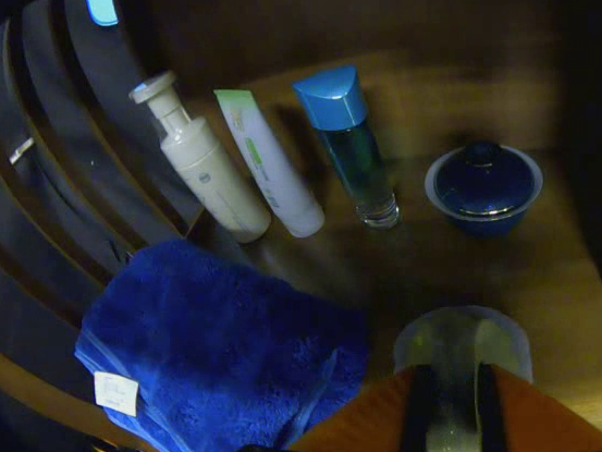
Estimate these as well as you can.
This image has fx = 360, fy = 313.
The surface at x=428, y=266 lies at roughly twenty-three centimetres from the camera.
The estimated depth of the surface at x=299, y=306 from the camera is eighteen centimetres.
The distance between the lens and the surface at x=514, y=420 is eight centimetres.
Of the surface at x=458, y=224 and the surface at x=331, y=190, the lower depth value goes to the surface at x=458, y=224.
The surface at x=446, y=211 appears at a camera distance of nineteen centimetres.
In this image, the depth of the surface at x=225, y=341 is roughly eighteen centimetres.
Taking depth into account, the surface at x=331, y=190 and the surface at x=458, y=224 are fourteen centimetres apart.
